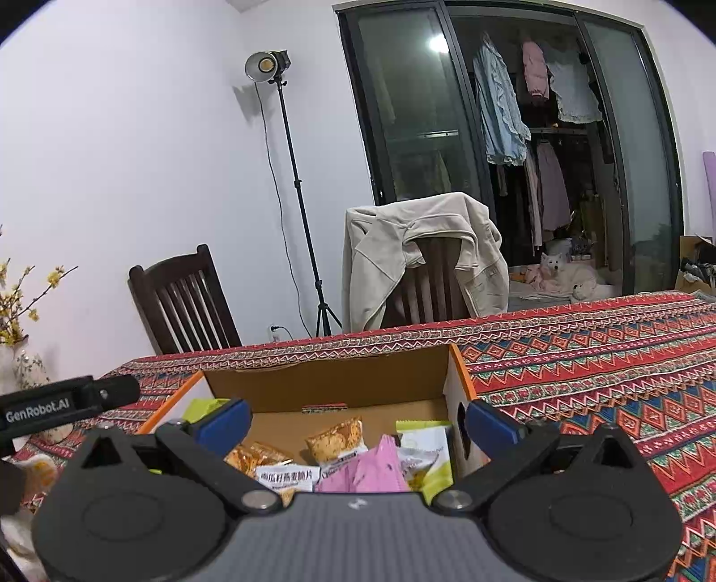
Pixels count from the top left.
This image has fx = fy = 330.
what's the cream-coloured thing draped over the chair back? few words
a jacket or hoodie
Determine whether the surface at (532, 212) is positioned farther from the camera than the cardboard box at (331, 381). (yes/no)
Yes
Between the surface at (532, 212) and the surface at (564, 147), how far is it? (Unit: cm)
About 101 centimeters
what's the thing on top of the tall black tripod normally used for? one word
Lighting
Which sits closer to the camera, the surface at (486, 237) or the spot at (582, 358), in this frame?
The spot at (582, 358)
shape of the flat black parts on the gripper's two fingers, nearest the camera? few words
round, like discs
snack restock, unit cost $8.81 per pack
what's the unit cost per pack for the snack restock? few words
$8.81 per pack
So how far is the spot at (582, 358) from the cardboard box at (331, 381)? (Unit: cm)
About 35 centimeters
